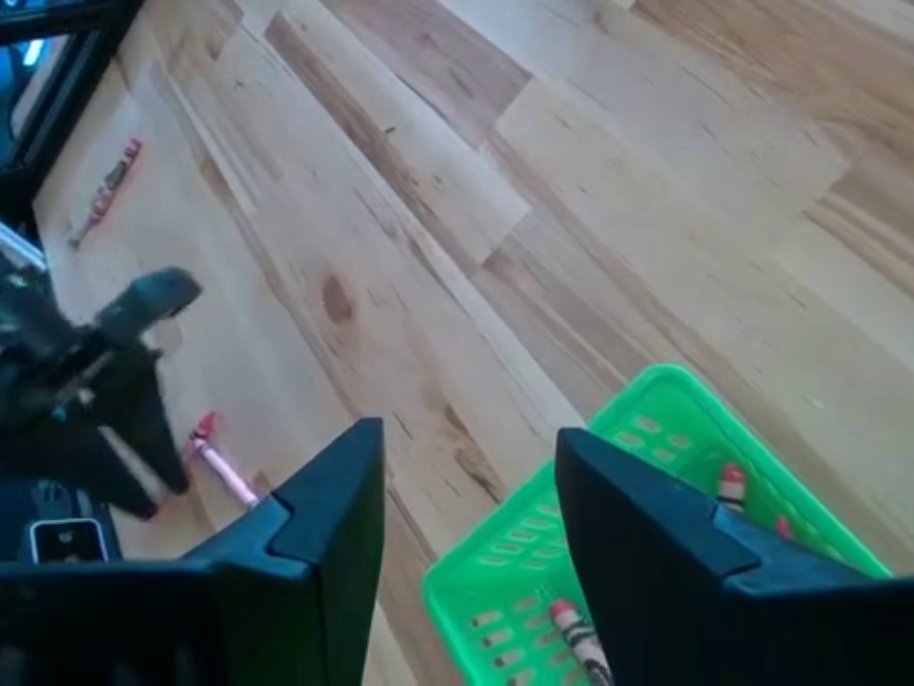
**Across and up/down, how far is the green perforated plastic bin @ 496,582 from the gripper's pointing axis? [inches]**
0.5 in to the right and 4.0 in down.

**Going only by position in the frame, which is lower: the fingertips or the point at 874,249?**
The fingertips.

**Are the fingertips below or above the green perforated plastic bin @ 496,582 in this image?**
Above.

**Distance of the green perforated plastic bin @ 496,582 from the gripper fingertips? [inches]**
5.1 in.

